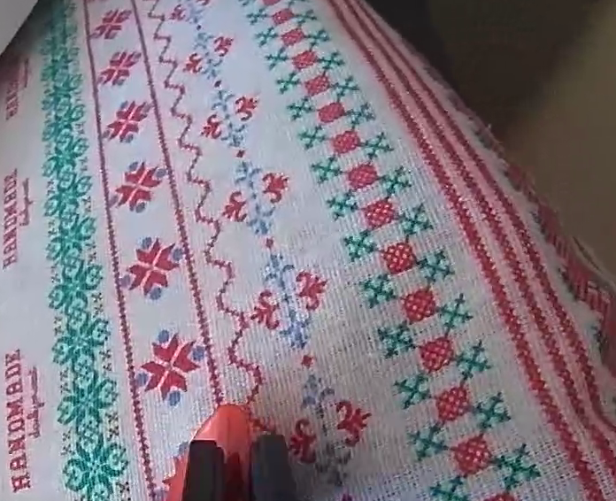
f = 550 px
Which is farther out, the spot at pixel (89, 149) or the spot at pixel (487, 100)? The spot at pixel (487, 100) is further away.
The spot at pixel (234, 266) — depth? I'd estimate 6.0 in.
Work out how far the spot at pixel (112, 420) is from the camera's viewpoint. 5.7 in.
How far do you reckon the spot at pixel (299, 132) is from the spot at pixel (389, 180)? The distance is about 1.2 in.
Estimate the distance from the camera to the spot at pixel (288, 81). I'd say 6.9 in.
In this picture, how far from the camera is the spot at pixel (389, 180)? The spot at pixel (389, 180) sits about 5.8 in away.
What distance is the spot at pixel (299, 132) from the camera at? It's roughly 6.5 in from the lens.
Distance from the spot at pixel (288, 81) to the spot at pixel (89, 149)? approx 2.7 in
